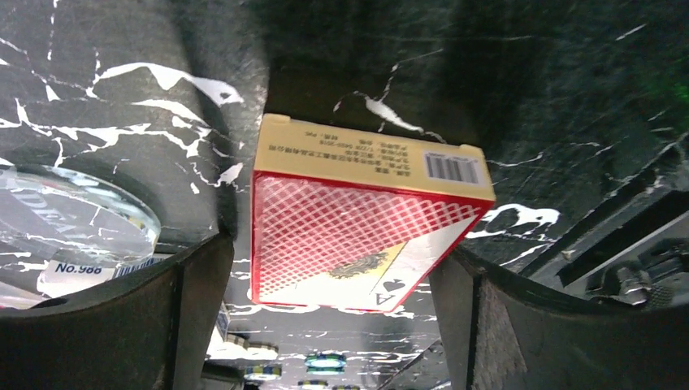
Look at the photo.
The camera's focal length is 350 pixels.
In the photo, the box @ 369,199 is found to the right of the gripper.
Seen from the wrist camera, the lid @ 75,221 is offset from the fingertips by 0.090 metres left.
